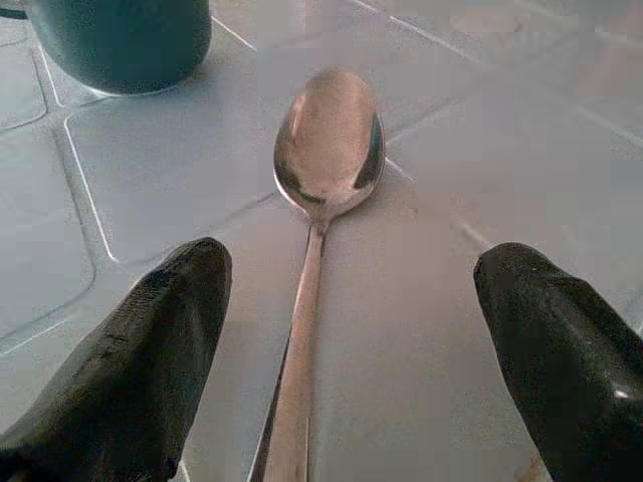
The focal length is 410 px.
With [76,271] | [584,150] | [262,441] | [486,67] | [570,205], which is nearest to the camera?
[262,441]

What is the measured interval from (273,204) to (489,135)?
0.335 ft

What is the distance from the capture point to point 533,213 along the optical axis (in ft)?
0.47

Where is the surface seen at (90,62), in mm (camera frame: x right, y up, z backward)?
(-97, 73, -170)

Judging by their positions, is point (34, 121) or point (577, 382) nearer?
point (577, 382)

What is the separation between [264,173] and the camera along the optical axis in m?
0.15

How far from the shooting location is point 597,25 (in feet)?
0.86

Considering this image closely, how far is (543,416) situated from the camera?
0.07 meters

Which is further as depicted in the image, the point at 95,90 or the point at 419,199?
the point at 95,90

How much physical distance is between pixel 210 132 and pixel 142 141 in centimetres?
2.8

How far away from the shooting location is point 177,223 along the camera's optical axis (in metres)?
0.13

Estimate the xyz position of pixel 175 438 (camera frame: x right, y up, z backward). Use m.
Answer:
(-0.025, -0.035, -0.070)

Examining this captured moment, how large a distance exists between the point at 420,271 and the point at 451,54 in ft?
0.53

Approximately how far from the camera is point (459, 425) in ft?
0.30

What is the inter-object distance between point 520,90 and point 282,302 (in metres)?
0.17

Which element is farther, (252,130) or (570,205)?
(252,130)

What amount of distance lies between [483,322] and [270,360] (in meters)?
0.06

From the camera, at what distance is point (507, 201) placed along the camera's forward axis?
0.15 metres

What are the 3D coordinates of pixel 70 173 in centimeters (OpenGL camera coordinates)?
(-9.4, 2.3, -15.1)

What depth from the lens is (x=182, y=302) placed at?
7.2 centimetres

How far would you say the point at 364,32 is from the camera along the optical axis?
249 mm

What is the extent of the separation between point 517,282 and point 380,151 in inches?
3.08

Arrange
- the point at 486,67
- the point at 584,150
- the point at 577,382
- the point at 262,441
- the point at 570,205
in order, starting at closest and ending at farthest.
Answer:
1. the point at 577,382
2. the point at 262,441
3. the point at 570,205
4. the point at 584,150
5. the point at 486,67
